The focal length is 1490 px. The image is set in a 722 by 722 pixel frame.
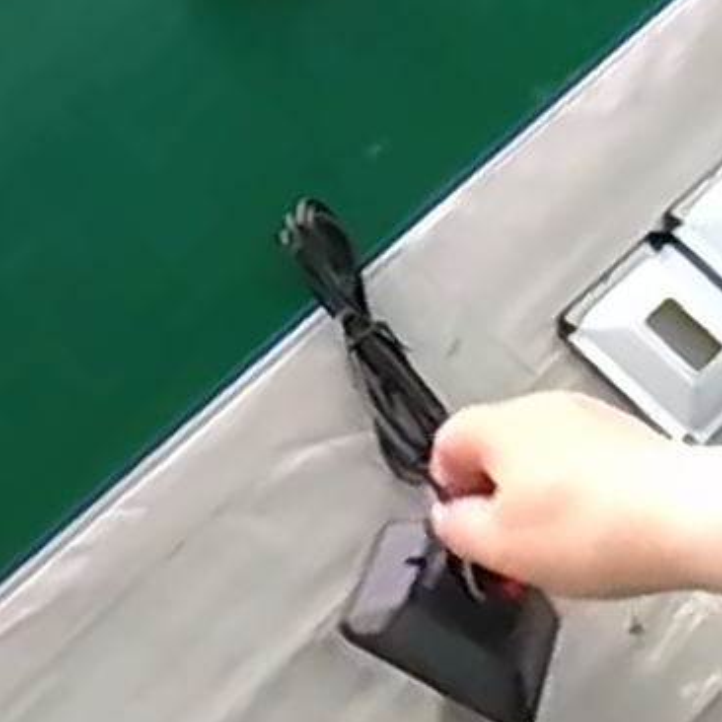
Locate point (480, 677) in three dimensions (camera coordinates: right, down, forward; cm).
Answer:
(4.1, 11.1, 52.8)

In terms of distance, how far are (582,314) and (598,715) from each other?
0.548 ft

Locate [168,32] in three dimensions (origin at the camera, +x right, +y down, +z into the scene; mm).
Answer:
(-92, -157, 703)

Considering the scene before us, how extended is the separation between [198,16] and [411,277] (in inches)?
6.71

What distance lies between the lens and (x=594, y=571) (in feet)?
1.486

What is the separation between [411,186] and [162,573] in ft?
0.699

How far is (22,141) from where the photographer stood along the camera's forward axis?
68.2 centimetres

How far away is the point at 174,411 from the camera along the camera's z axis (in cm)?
68.3

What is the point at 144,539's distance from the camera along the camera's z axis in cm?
59.7

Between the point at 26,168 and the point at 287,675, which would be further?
the point at 26,168

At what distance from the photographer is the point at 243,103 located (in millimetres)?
697

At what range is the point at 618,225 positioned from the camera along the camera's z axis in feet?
2.186

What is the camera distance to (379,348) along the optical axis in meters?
0.620

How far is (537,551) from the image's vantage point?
463mm

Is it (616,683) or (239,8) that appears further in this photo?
(239,8)

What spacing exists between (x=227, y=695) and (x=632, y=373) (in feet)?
0.703

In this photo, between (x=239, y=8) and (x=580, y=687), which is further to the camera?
(x=239, y=8)

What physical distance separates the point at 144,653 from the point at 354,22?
1.026ft

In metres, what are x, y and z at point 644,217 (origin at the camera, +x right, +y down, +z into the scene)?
(0.124, -0.063, 0.665)

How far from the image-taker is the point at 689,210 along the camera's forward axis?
0.659 m

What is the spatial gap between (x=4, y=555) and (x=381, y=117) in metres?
0.267
